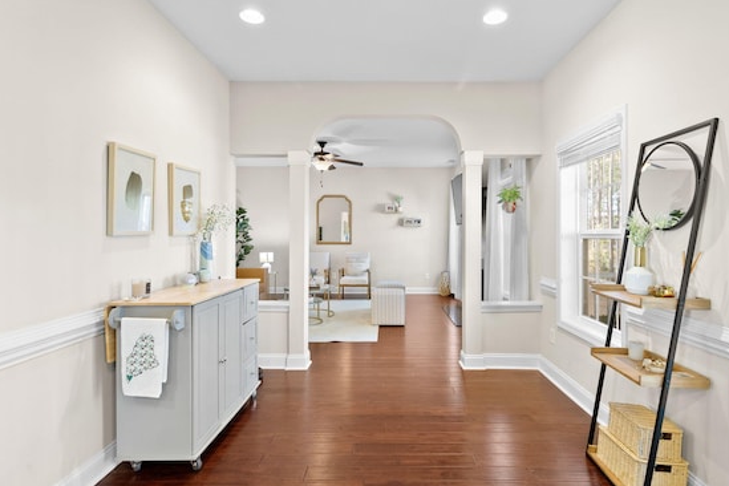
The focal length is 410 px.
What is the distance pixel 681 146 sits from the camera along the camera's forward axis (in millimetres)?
2053

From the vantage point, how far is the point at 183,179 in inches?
128

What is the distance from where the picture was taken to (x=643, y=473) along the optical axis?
1977mm

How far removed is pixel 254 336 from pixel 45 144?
198cm

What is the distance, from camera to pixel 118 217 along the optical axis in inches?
98.3

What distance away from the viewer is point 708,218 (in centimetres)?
191

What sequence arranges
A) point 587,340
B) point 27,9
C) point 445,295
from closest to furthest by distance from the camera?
point 27,9, point 587,340, point 445,295

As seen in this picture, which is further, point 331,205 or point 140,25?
point 331,205

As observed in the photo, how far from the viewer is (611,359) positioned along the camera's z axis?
2.30 metres

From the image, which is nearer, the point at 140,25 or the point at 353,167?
the point at 140,25

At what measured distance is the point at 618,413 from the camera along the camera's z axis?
2209 millimetres

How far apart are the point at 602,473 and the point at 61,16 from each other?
3762 mm

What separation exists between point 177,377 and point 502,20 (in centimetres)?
318

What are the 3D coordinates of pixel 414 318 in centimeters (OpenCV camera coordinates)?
(84, 123, 670)

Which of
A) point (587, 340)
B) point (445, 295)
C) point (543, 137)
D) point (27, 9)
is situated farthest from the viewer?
point (445, 295)

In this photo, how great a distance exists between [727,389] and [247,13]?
3545mm

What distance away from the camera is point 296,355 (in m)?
4.20

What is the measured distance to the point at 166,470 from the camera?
247 centimetres

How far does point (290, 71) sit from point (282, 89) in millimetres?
327

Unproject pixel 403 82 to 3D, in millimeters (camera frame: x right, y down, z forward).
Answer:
(391, -1603, 4075)

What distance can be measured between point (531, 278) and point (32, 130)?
4134 millimetres

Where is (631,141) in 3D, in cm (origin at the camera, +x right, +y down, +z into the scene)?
(172, -66, 255)
